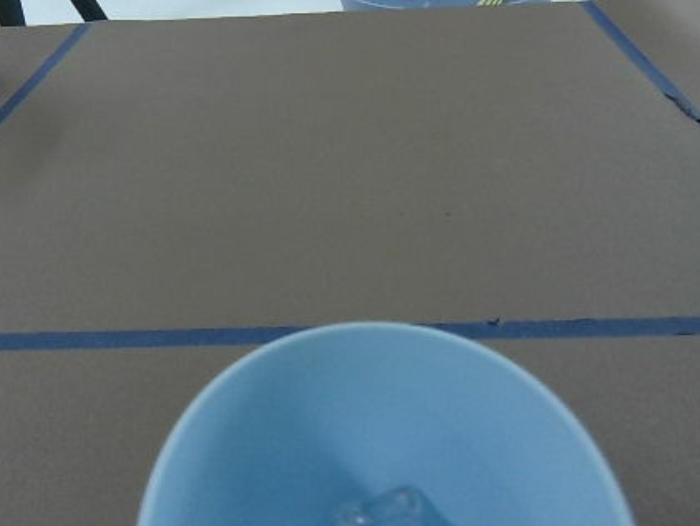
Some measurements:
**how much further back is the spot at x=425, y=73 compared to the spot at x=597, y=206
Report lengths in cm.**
about 14 cm

